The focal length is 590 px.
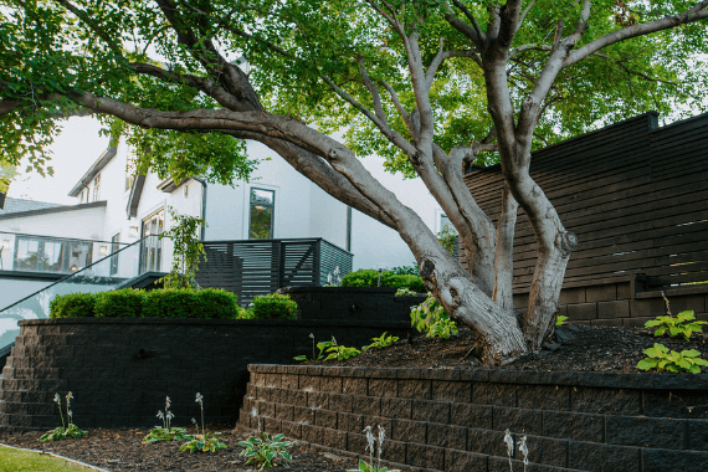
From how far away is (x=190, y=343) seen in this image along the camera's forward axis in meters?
8.95

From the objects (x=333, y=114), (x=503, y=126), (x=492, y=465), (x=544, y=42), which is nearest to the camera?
(x=492, y=465)

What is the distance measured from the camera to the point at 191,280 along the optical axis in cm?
1132

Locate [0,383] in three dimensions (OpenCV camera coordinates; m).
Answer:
(-5.34, 2.28, 9.82)

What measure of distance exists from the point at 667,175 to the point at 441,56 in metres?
3.19

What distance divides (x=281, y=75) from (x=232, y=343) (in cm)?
390

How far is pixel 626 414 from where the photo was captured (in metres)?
3.62

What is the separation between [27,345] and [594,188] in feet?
27.7

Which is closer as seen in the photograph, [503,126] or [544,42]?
[503,126]

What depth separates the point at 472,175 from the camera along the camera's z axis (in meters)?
9.52

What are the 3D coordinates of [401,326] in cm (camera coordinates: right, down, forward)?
(77, 141, 917)

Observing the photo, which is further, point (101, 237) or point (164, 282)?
point (101, 237)

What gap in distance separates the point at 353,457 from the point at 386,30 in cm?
552

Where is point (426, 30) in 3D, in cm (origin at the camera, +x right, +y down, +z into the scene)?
(84, -229, 673)

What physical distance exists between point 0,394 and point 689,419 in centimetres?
949

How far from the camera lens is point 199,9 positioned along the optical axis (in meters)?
6.99

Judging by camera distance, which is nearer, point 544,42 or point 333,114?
point 544,42

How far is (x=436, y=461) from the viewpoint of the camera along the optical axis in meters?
4.79

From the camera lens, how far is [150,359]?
8922mm

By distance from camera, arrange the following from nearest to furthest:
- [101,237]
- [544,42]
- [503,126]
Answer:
[503,126]
[544,42]
[101,237]

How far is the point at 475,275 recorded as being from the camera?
649cm

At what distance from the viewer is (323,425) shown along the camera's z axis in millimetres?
6237

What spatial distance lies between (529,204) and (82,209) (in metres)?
26.7
